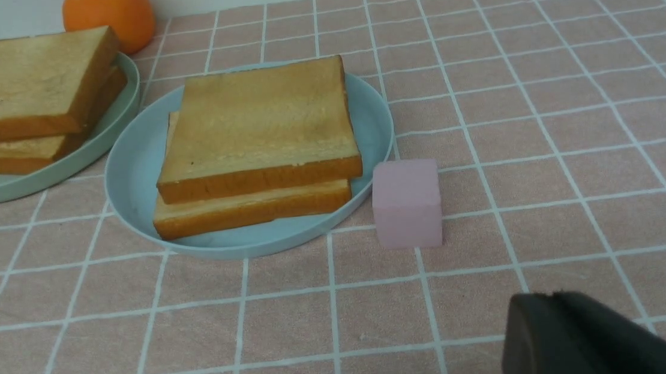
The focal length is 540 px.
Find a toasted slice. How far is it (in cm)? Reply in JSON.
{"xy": [262, 139], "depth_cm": 36.9}
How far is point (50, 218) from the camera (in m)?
0.405
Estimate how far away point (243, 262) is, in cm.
34.8
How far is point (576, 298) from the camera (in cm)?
11.3
